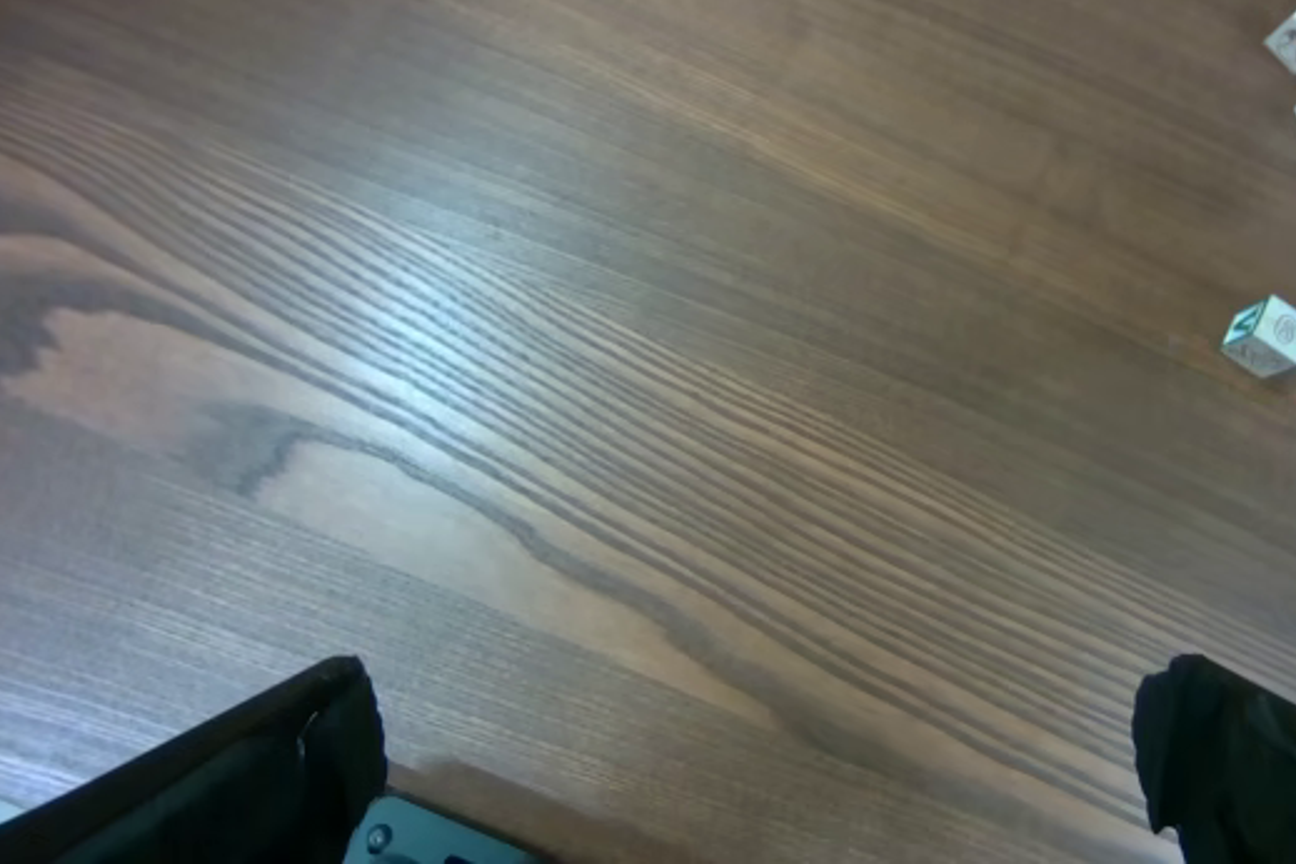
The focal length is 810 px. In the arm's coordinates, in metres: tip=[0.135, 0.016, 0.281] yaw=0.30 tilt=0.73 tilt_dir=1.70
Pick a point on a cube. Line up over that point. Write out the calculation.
Cube: pixel (1264, 338)
Spot straight below the gripper: (672, 649)
Error right in the image ≈ 0.310 m
Error up in the image ≈ 0.164 m
Image right, in the arm's axes = (cos(yaw), sin(yaw)) = (cos(0.30), sin(0.30)) = (0.955, 0.296)
Image up, in the arm's axes = (-sin(yaw), cos(yaw)) = (-0.296, 0.955)
Move = error right · image right + error up · image up = 0.310 · (0.955, 0.296) + 0.164 · (-0.296, 0.955) = (0.248, 0.248) m
New position = tip + move = (0.135, 0.016) + (0.248, 0.248) = (0.383, 0.264) m
Distance to move = √(0.248² + 0.248²) = 0.351 m
Lined up before the move (within 0.02 m)? 0.351 ≥ 0.02, so no
